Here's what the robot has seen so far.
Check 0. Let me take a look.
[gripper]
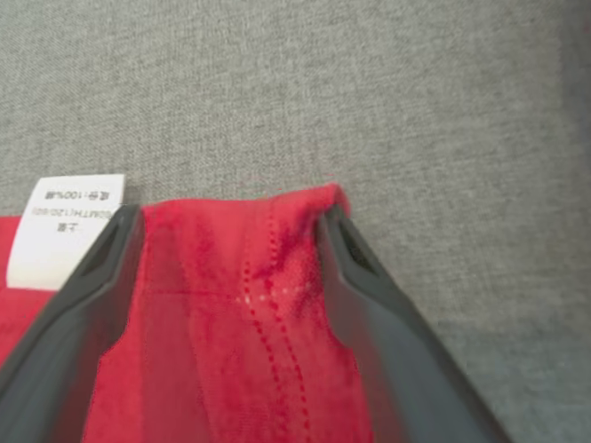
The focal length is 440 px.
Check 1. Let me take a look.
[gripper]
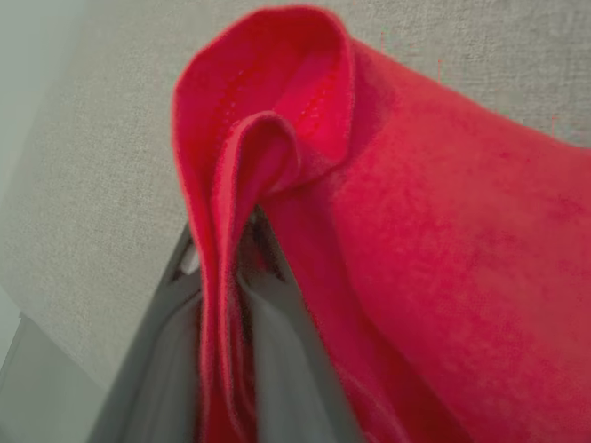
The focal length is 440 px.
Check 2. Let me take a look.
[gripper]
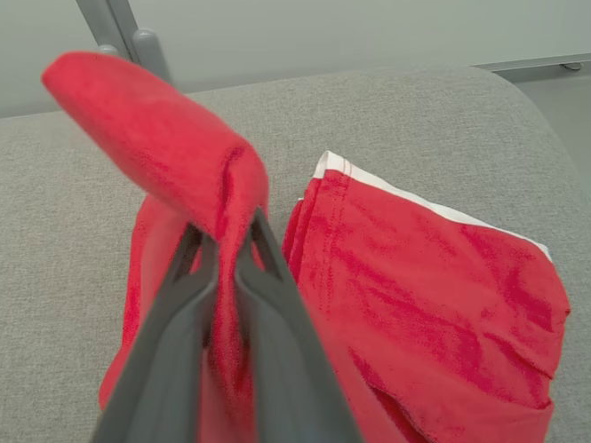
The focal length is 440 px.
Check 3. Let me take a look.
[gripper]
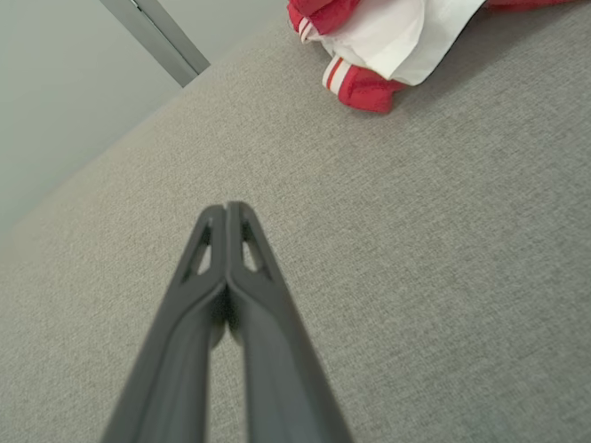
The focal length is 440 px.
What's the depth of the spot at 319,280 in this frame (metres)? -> About 0.220m
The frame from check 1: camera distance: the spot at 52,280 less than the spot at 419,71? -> Nope
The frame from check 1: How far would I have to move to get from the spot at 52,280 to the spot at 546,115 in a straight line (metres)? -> About 0.365m
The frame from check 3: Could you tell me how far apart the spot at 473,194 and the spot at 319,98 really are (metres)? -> About 0.126m
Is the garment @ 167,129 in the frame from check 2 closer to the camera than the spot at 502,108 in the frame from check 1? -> Yep
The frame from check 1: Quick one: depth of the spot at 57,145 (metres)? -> About 0.407m
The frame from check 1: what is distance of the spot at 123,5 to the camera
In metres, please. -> About 0.407m
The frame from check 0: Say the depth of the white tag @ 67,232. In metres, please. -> About 0.099m
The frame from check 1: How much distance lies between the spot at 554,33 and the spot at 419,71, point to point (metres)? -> About 0.048m
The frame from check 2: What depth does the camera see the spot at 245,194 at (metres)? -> About 0.094m
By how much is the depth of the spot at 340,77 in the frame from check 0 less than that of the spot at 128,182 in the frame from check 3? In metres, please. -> 0.266m
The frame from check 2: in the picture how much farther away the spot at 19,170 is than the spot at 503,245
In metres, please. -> About 0.070m
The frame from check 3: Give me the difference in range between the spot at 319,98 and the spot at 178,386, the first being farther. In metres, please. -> About 0.231m
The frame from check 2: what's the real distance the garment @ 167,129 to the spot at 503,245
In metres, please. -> About 0.228m
